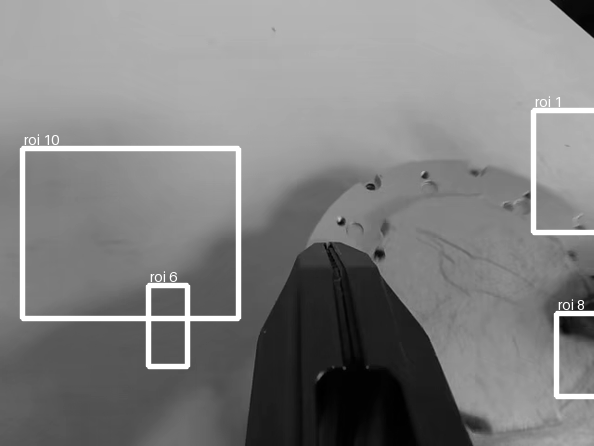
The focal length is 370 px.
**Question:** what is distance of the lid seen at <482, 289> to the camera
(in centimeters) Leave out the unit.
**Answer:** 9.9

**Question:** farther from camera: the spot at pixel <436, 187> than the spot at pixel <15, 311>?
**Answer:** yep

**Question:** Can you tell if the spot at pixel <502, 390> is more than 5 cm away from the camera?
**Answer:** yep

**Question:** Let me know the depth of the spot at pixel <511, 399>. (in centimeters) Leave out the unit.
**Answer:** 8.5

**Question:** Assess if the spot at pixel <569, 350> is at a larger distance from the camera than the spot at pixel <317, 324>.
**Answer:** yep

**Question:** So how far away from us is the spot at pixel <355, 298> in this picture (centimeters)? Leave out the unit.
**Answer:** 6.5

